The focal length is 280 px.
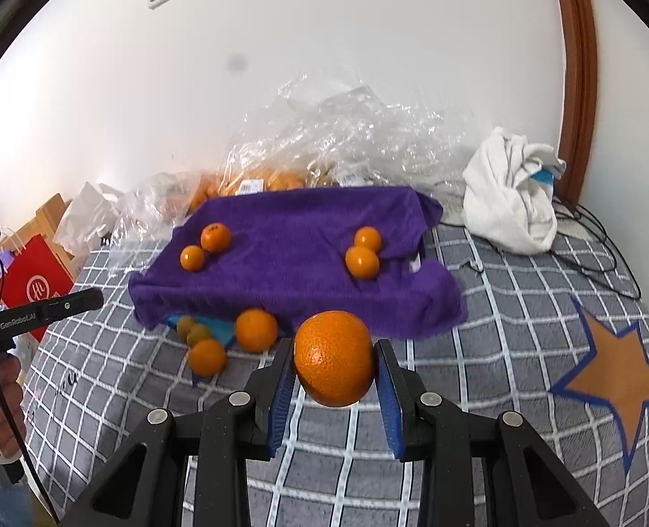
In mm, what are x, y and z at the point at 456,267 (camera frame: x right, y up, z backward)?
(144, -3, -280)

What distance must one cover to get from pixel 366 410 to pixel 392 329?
0.242 feet

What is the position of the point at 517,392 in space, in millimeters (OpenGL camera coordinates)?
(148, -98, -158)

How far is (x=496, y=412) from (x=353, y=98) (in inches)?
19.41

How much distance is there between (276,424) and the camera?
74 mm

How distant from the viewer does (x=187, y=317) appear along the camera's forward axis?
0.261 m

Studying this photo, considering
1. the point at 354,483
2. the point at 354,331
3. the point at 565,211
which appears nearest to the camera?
the point at 354,331

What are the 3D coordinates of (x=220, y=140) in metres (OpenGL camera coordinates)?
(-0.219, 0.259, -0.514)

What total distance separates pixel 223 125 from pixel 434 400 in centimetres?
58.4

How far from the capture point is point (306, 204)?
39.6 cm

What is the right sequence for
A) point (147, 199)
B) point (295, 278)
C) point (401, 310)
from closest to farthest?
point (401, 310)
point (295, 278)
point (147, 199)

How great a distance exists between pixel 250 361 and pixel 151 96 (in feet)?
1.988

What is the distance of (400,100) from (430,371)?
1.476 feet

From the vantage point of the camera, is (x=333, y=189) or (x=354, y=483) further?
(x=333, y=189)

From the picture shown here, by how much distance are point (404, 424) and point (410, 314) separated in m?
0.158

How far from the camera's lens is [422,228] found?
287 mm

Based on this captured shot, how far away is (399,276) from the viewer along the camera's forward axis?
0.895 ft

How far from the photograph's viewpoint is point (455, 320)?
227mm

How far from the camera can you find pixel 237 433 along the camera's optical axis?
6.5 cm

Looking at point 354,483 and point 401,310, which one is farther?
point 401,310

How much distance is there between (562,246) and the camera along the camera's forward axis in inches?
10.93

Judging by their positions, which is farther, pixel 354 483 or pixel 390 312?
pixel 390 312

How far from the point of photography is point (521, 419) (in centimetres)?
5.7
